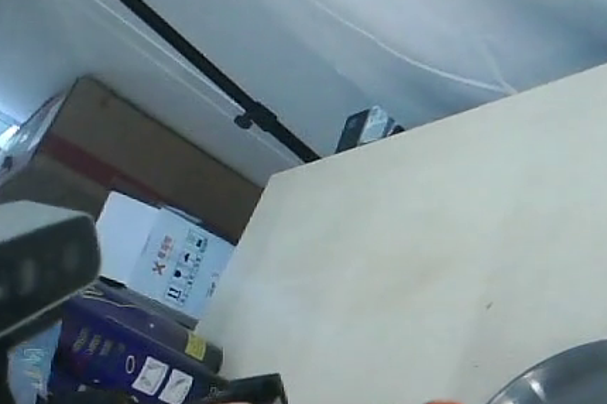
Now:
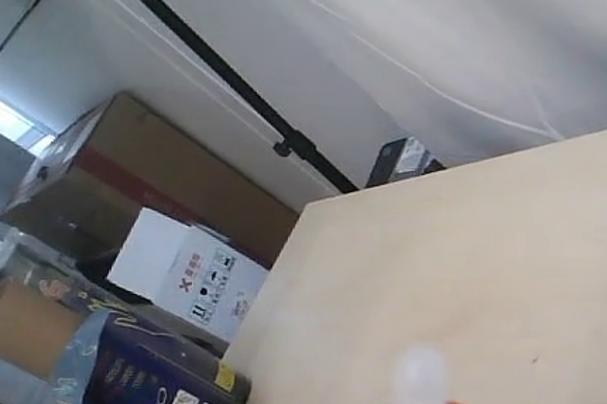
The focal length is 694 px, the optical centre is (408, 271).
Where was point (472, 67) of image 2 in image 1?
[423, 26]
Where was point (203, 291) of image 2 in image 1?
[177, 273]
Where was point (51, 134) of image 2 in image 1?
[15, 125]
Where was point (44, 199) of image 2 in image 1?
[10, 189]
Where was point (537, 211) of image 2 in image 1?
[490, 164]
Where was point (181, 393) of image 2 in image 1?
[149, 360]
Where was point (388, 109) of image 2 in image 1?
[345, 74]
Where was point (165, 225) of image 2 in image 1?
[135, 208]
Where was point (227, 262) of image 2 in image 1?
[200, 243]
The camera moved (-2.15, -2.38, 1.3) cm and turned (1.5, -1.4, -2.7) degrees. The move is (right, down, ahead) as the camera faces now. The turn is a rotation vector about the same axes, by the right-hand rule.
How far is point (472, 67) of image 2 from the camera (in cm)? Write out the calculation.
In image 1: (423, 26)
Lens distortion: small
Corrected for the turn = (423, 26) rotated by (-1.5, 1.4, 2.7) degrees = (451, 47)
Shift in x = 451 - 472 = -21 px
Pixels from centre = 451 - 408 = 43 px
Depth = (focal length * move right - pixels from centre * move ahead) / shift = (694 * (-2.15) - 43 * 1.3) / (-21) = (-1492.1 - 55.9) / (-21) = -1548 / (-21) = 73.7 cm
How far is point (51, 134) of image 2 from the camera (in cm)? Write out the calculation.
In image 1: (15, 125)
Lens distortion: small
Corrected for the turn = (15, 125) rotated by (-1.5, 1.4, 2.7) degrees = (46, 128)
Shift in y = 128 - 134 = -6 px, too small to triangulate
Depth by eye ≈ 208.4 cm
